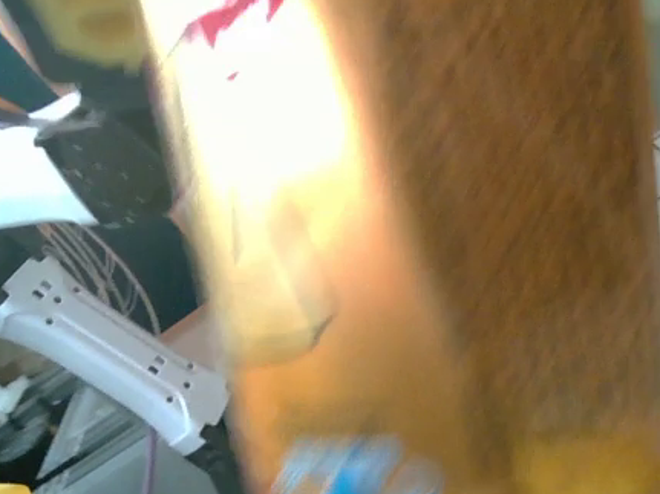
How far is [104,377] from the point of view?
47.2 cm

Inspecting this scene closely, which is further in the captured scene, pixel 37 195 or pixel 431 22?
pixel 37 195

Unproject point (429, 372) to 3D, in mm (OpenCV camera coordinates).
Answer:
(11, 13, 64)

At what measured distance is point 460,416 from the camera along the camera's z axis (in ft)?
0.21

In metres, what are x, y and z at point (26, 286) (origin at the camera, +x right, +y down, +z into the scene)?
(-0.232, 0.031, 0.456)

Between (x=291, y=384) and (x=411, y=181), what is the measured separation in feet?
0.09

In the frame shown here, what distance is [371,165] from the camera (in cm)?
6.1

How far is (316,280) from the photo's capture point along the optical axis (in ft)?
0.21

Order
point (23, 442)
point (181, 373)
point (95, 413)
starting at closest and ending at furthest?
point (181, 373), point (95, 413), point (23, 442)

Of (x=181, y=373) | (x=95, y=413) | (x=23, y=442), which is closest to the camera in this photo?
(x=181, y=373)

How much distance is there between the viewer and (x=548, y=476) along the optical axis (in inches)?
2.63

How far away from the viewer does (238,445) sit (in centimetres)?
47.2

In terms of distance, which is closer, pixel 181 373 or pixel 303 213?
pixel 303 213

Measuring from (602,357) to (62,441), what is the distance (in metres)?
1.18

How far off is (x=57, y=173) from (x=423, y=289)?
287mm

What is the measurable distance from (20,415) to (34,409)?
0.03 meters

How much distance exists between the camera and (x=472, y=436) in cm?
6.5

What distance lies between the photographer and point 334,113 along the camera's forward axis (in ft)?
0.20

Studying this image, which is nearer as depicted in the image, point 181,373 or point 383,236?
point 383,236

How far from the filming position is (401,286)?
0.205ft

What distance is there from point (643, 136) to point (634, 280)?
1.6 cm

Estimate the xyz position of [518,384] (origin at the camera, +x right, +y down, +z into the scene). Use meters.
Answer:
(0.020, 0.015, 0.065)
